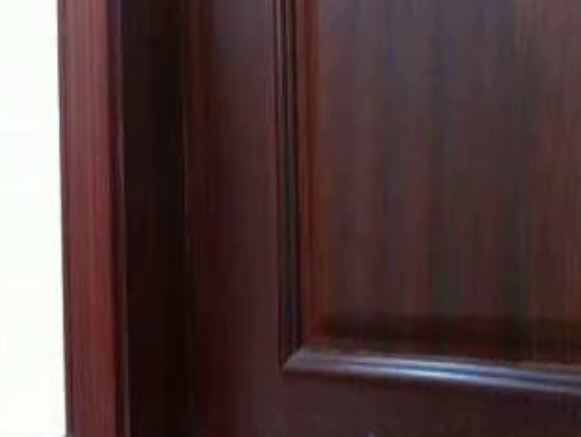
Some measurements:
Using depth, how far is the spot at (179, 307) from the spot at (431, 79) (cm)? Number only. 31.2
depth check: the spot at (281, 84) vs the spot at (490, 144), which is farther spot at (281, 84)
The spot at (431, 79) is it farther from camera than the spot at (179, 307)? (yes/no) no
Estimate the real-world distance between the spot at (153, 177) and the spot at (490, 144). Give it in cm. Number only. 32.6
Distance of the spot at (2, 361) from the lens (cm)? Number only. 68.5
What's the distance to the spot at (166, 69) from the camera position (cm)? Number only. 65.3
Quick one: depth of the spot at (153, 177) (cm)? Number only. 63.1
